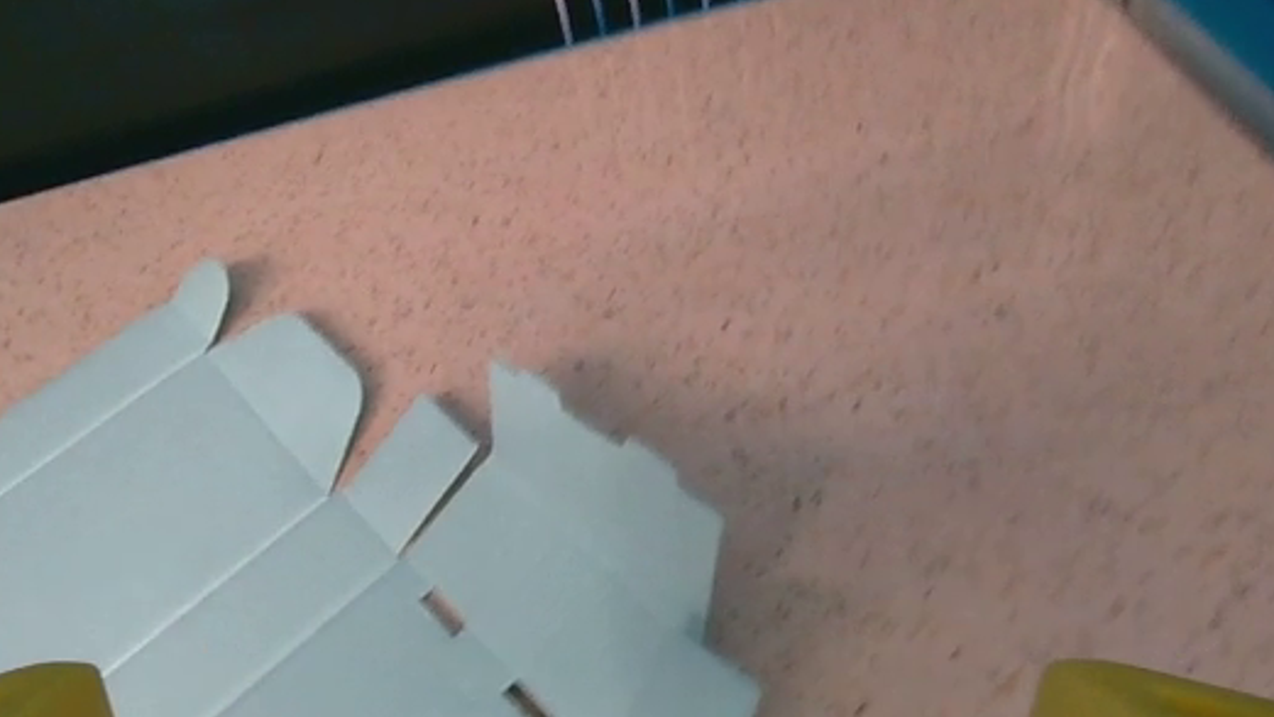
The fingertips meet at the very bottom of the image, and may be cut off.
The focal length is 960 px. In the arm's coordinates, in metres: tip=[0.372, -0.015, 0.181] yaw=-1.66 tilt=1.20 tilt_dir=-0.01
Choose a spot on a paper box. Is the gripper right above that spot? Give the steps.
Paper box: at (294, 615)
Where the gripper would land: below the image
Gap right in the image ≈ -0.126 m
Gap up in the image ≈ 0.107 m
Image right, in the arm's axes = (cos(yaw), sin(yaw)) = (cos(-1.66), sin(-1.66)) = (-0.089, -0.996)
Image up, in the arm's axes = (-sin(yaw), cos(yaw)) = (0.996, -0.089)
Move = gap right * image right + gap up * image up = -0.126 * (-0.089, -0.996) + 0.107 * (0.996, -0.089) = (0.118, 0.116) m
Goal = tip + move = (0.372, -0.015) + (0.118, 0.116) = (0.490, 0.101) m
Distance to move = sqrt(0.118^2 + 0.116^2) = 0.165 m
Lined up (within 0.02 m)? 0.165 >= 0.02, so no
